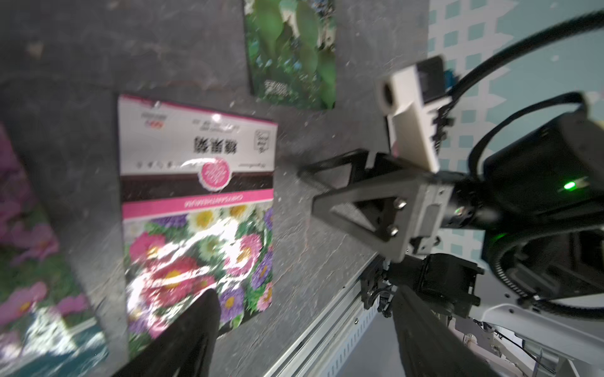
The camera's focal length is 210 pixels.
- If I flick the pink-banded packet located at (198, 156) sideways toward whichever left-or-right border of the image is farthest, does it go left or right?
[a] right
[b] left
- a
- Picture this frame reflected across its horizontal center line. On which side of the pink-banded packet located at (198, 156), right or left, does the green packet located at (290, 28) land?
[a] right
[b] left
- a
